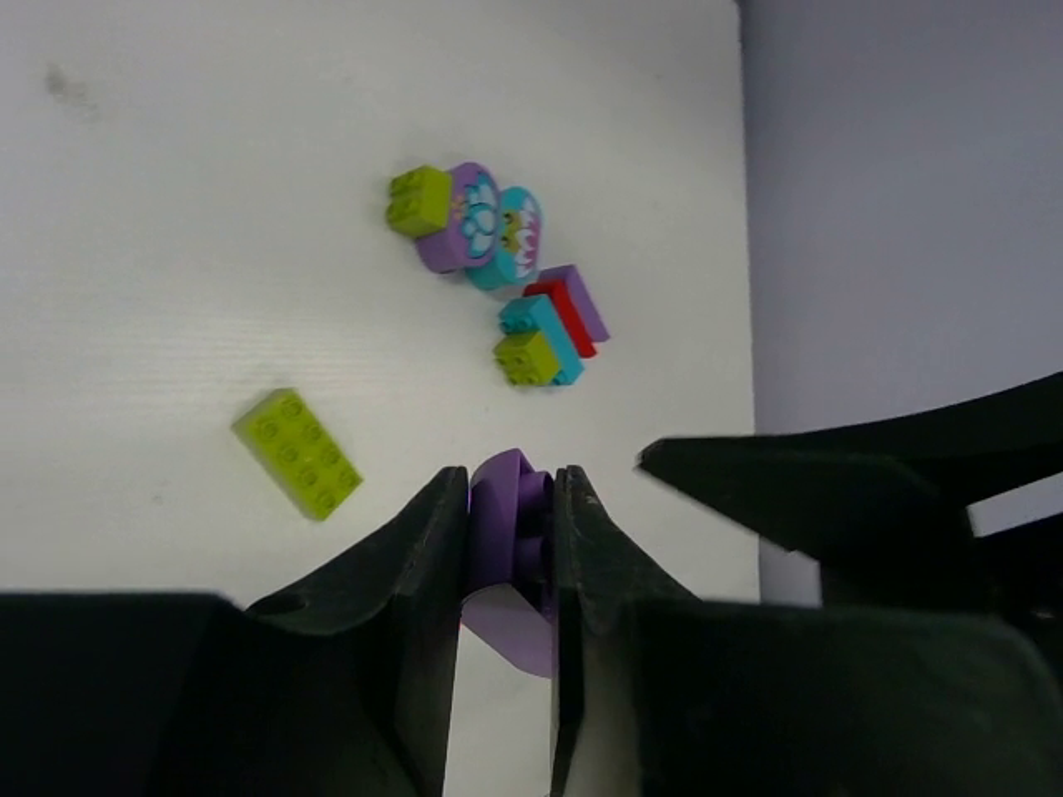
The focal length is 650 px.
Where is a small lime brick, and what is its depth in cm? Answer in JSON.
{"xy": [525, 357], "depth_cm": 42.0}
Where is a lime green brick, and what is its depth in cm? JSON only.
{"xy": [283, 432], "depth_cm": 31.5}
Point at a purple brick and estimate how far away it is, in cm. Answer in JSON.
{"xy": [567, 274], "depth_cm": 44.5}
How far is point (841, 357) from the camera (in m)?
0.688
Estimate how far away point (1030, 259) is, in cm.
57.0
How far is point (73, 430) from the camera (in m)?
0.268
